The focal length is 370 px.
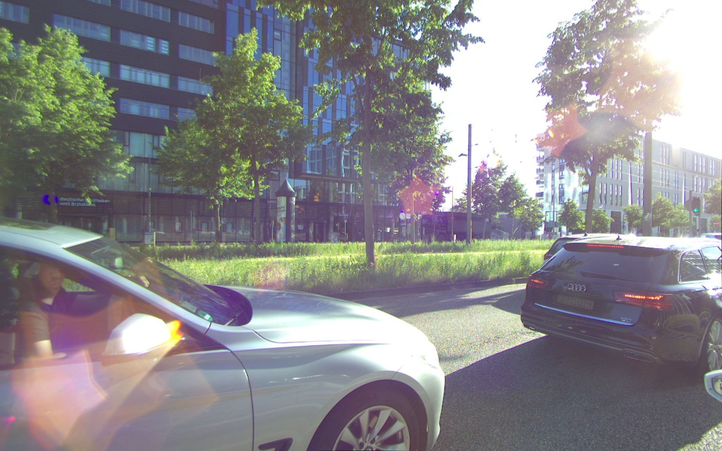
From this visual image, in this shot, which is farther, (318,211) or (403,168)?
(318,211)

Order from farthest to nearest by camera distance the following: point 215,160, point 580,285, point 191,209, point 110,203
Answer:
point 191,209, point 110,203, point 215,160, point 580,285

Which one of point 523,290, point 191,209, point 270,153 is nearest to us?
point 523,290

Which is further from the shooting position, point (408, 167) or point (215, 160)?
point (408, 167)

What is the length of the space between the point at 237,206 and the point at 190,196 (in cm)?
510

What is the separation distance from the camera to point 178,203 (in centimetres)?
3993

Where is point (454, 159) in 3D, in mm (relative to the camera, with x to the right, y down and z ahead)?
(5794, -4211, 23538)

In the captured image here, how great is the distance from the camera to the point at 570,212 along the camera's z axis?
52.5m

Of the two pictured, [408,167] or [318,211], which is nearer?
[408,167]

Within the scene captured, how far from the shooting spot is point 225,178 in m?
26.3

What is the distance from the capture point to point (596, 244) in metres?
4.57

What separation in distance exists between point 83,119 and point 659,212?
272 ft

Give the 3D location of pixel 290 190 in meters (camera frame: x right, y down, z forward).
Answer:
(-5.77, -2.89, 29.38)

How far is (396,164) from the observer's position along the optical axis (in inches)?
848

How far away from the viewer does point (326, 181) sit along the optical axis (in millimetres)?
48763

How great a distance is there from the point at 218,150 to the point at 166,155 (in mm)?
13334

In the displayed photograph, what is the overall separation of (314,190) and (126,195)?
23377mm

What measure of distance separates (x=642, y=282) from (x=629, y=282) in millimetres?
108

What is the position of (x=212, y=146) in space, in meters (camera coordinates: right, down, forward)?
(-7.28, -3.79, 17.77)

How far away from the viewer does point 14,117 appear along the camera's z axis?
1529 cm

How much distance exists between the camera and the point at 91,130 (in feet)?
74.4

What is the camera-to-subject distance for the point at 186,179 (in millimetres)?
27013

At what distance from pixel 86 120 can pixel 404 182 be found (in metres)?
20.4
